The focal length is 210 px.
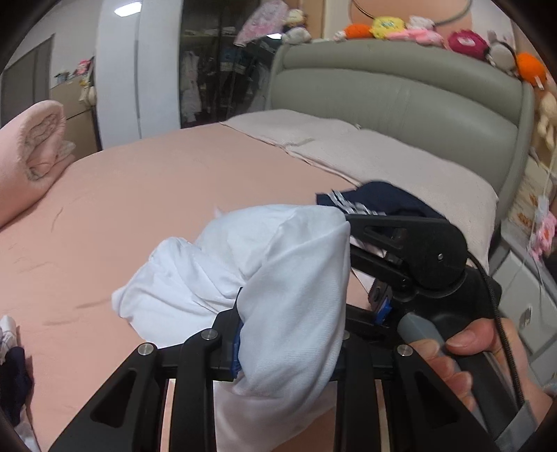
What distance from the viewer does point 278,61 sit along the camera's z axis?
123.8 cm

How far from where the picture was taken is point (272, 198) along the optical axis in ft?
1.576

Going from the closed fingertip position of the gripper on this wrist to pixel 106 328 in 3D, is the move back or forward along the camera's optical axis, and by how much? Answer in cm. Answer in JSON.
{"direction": "forward", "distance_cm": 7.3}

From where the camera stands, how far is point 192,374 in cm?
5.9

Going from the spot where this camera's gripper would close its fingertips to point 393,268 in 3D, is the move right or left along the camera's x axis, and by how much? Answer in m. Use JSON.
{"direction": "right", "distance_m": 0.074}

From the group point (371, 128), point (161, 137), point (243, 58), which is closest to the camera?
point (371, 128)

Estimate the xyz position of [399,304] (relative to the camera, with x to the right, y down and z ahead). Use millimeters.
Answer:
(80, 42, 117)

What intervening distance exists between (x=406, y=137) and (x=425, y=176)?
1.065 feet

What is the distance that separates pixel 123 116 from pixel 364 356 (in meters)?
2.388

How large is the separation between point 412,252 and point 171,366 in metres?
0.133

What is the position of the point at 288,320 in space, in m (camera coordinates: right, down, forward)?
(0.005, 0.030, 0.076)

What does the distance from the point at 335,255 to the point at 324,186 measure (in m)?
0.493

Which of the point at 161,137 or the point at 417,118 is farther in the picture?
the point at 161,137

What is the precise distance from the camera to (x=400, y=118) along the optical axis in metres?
0.698

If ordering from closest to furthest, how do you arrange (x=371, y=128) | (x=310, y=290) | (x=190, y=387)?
(x=190, y=387)
(x=310, y=290)
(x=371, y=128)

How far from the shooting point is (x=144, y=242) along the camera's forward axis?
0.345 meters

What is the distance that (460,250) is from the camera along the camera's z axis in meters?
0.094

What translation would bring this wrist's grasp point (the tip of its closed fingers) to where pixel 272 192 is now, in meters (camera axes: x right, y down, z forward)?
(-0.007, -0.145, 0.371)

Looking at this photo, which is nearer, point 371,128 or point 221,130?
point 371,128

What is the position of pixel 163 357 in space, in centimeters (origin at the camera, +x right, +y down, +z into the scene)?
(-4.7, 4.9, 7.1)

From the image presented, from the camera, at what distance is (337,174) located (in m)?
0.608

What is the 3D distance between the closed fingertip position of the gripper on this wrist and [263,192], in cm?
40.1

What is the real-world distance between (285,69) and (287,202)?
1447 millimetres

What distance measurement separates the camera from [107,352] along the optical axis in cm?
17.8

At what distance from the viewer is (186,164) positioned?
0.652m

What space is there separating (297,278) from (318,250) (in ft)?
0.051

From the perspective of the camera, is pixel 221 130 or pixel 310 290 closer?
pixel 310 290
